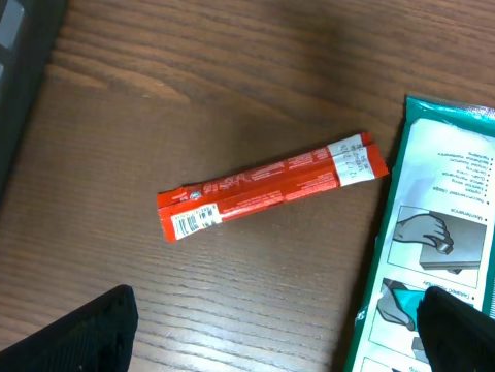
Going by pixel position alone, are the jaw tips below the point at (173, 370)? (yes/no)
No.
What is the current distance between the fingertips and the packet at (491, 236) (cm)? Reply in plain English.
Right now, the packet at (491, 236) is 16.6 cm from the gripper tips.
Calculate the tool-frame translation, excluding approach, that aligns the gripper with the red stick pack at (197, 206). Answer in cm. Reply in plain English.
The in-plane displacement from the gripper axis to the red stick pack at (197, 206) amounts to 5.2 cm left and 4.1 cm down.
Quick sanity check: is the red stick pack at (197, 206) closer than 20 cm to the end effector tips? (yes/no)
yes
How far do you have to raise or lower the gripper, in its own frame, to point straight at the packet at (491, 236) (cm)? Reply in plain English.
In the end effector's frame, the vertical correction needed to align with the packet at (491, 236) is 4.1 cm down.
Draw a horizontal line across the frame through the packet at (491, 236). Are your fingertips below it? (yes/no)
Yes.
